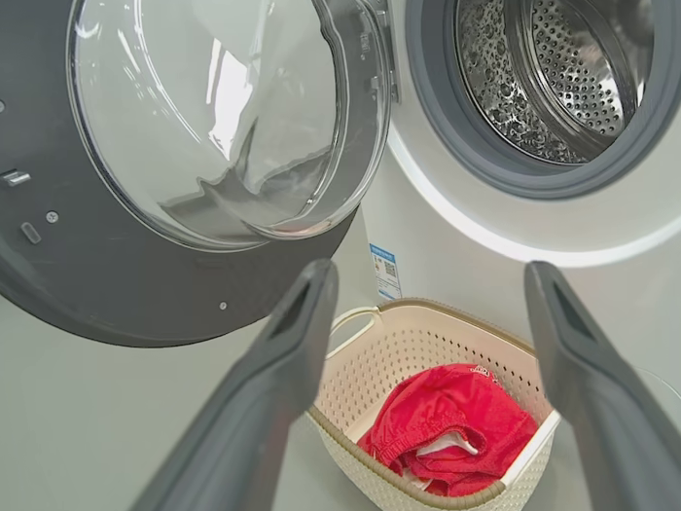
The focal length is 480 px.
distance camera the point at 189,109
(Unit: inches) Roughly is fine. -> 14 inches
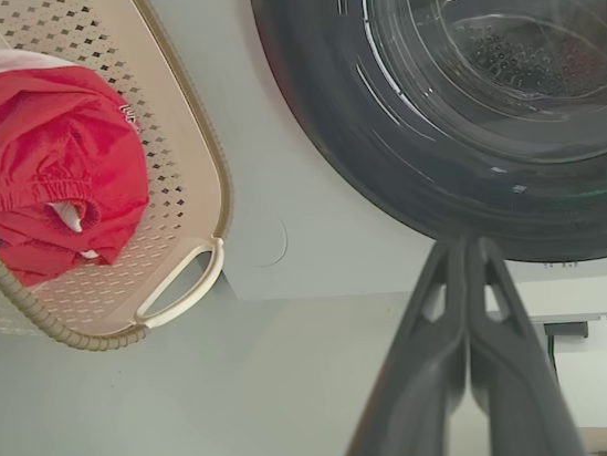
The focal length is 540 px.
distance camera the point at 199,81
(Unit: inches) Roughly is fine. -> 22 inches
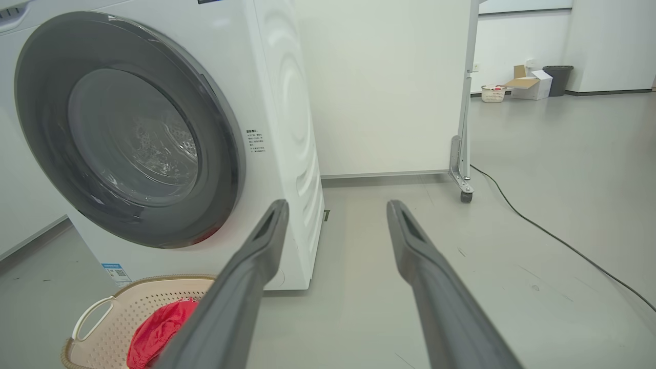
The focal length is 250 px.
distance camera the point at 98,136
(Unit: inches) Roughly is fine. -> 21 inches
